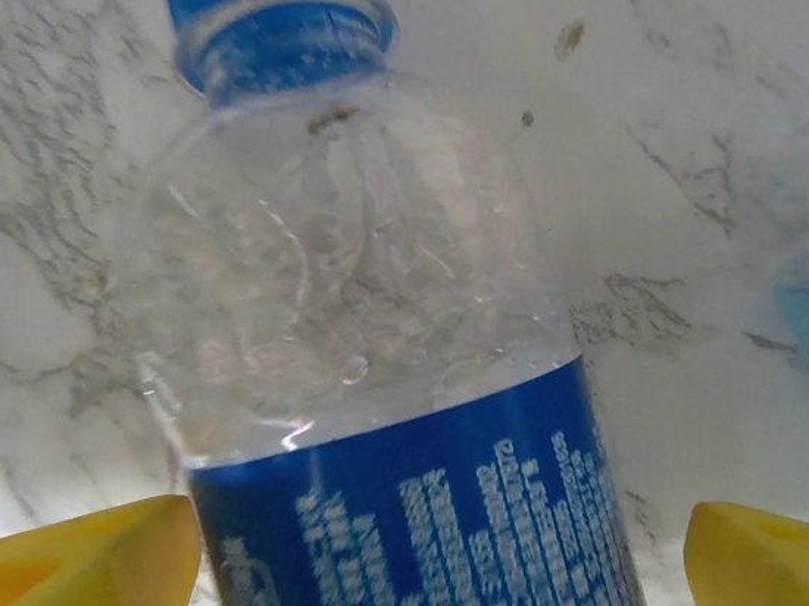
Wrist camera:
In its own frame, the gripper should go toward the blue-labelled bottle by 0.2 inches to the left and 1.3 inches up.
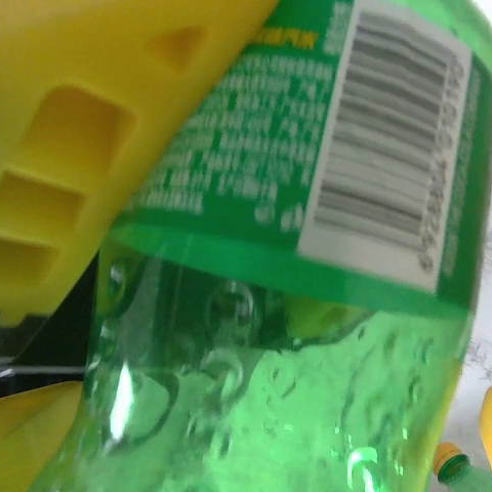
In its own frame, the gripper should go toward the green bottle located at column 358, row 187 by 0.3 inches to the right and 2.4 inches up.
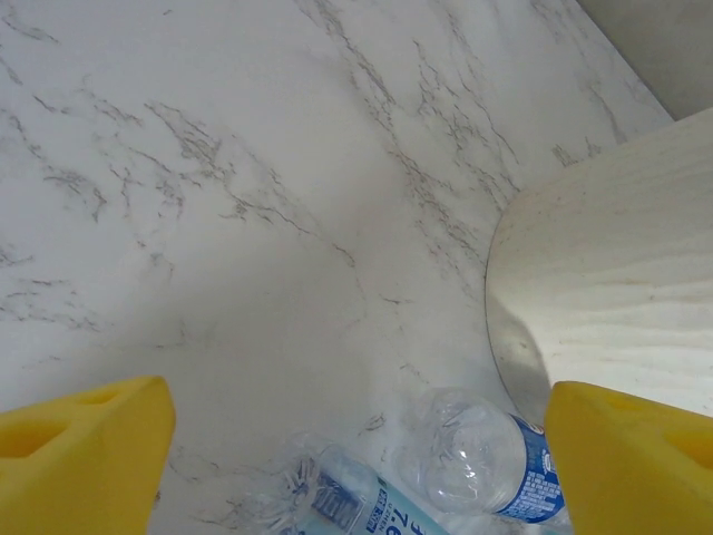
In its own frame, the gripper should go toward the bottle located at column 471, row 457 by 2.2 inches to the right and 4.5 inches down.
